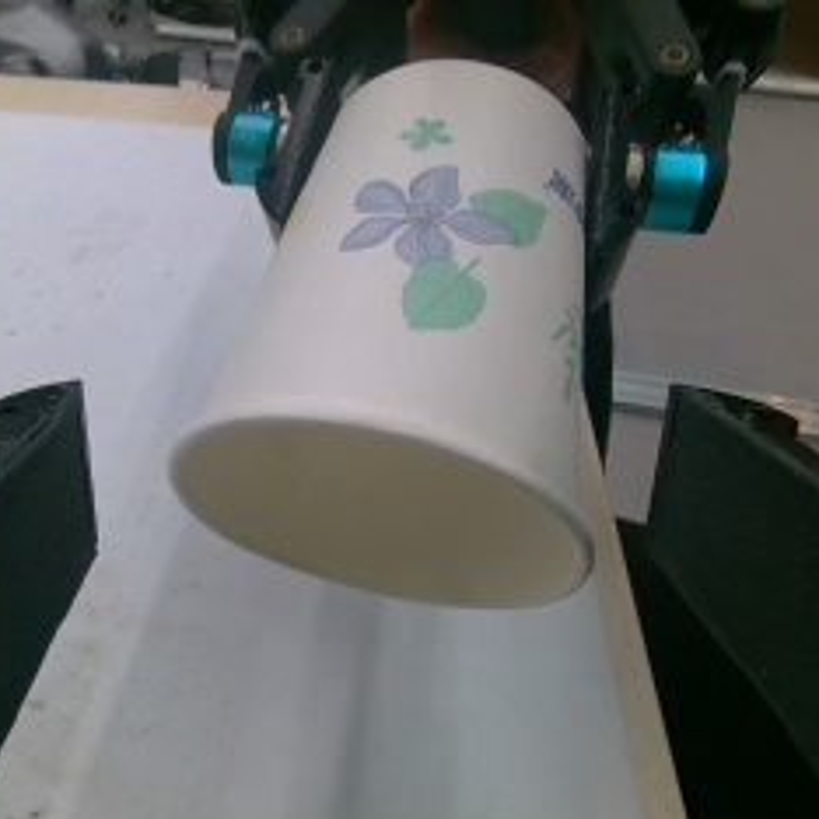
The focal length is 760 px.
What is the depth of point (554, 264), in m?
0.12
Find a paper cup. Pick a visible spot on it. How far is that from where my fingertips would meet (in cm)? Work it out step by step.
Where the fingertips would meet: pixel (369, 469), depth ≈ 11.4 cm
Paper cup: pixel (379, 456), depth ≈ 10.1 cm
Forward = object depth - fingertip depth = 10.1 - 11.4 = -1.3 cm
Right of the fingertips ≈ 0.0 cm
Down from the fingertips ≈ -0.2 cm
Total distance = √(forward² + right² + down²) = √((-1.3)² + 0.0² + (-0.2)²) = 1.3 cm
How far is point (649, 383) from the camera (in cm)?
120.9
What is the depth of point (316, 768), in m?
0.19
